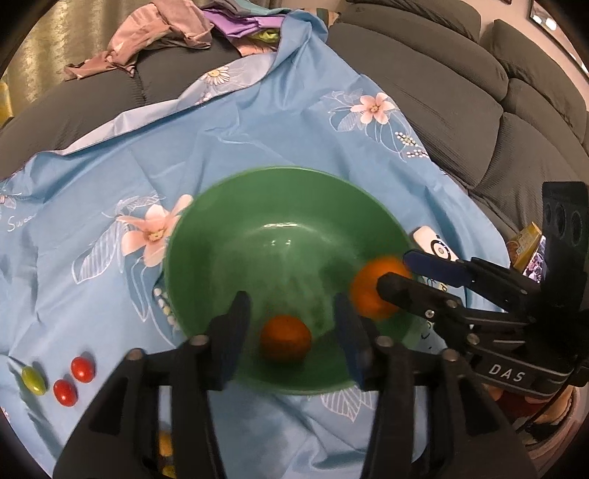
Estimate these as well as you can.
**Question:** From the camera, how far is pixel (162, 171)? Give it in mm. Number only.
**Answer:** 298

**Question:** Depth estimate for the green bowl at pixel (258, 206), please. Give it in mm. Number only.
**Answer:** 239

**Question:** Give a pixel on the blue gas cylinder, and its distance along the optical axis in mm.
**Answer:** can't see any blue gas cylinder

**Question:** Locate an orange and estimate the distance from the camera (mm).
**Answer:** (285, 337), 166 mm

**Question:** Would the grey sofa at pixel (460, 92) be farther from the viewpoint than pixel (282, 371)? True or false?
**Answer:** true

